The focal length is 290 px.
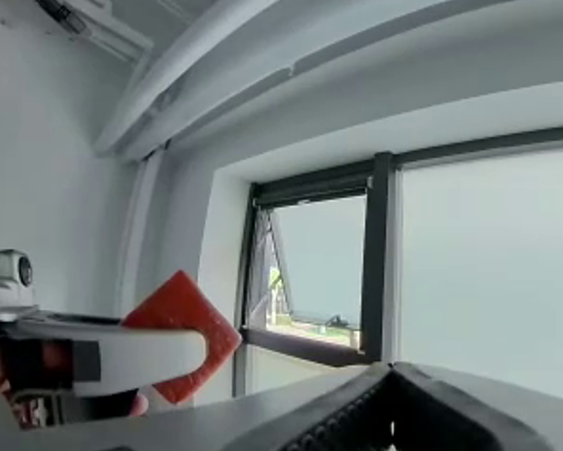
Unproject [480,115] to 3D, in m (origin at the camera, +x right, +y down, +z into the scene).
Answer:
(0.580, -0.348, 0.692)

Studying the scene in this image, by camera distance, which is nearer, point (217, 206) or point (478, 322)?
point (478, 322)

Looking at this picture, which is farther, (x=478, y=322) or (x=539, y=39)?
(x=478, y=322)

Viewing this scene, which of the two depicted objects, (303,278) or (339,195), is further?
(303,278)

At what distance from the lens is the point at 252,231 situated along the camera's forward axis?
1.693m

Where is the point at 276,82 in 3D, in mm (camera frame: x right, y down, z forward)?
(-45, -587, 1159)

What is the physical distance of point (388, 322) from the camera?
3.291 ft

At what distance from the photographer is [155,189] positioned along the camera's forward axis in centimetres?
205.8

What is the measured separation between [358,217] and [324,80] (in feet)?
2.005

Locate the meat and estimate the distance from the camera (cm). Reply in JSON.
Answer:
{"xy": [181, 301], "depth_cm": 18.6}

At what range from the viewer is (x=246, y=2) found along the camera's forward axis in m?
0.747

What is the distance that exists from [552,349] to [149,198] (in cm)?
224.3

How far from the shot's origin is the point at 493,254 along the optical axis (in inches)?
30.65

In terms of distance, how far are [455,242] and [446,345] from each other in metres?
0.380

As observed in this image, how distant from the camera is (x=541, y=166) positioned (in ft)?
2.239

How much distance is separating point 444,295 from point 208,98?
124.4cm

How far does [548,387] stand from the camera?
57.0 cm

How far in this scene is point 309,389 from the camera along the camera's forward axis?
0.096m
